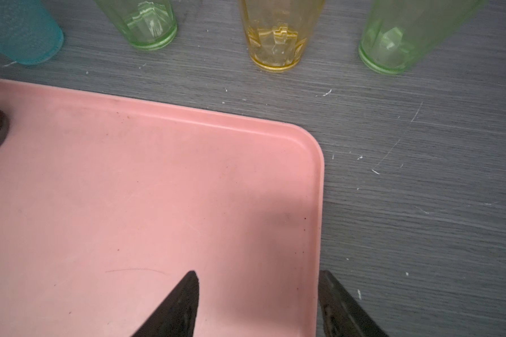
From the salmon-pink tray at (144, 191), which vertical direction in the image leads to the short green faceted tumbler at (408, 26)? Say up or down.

up

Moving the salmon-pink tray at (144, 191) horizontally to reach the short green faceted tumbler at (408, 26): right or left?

right

